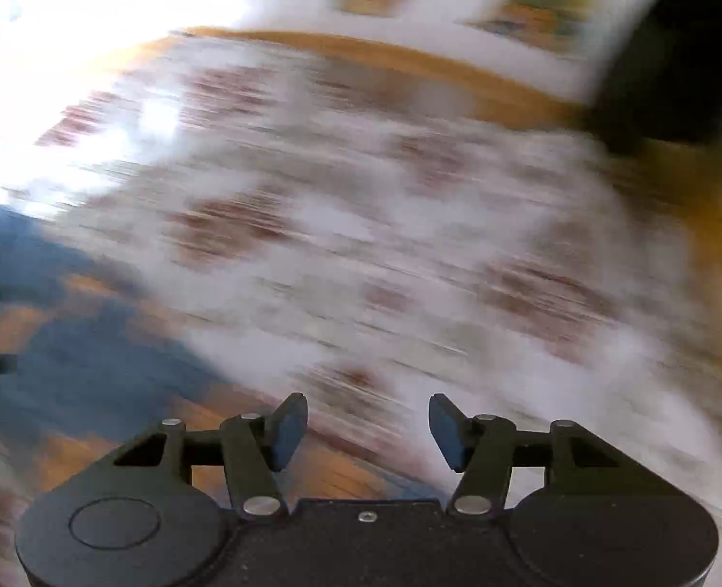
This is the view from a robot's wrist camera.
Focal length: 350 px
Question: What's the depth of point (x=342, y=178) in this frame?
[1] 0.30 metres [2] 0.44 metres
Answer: 2

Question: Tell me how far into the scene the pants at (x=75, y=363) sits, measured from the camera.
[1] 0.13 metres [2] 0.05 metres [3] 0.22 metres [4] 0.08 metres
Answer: 3

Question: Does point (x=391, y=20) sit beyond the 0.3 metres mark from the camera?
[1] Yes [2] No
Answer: 1

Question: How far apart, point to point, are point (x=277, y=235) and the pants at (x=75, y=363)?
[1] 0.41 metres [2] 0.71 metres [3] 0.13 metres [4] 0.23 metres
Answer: 4

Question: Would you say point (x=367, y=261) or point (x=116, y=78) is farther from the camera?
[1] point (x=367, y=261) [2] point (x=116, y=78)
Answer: 2

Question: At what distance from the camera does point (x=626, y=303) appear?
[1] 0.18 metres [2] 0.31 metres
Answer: 2

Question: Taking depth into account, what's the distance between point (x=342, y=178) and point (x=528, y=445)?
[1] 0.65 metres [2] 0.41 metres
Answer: 2

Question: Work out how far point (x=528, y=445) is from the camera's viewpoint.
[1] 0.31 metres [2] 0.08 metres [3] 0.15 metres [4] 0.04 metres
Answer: 2

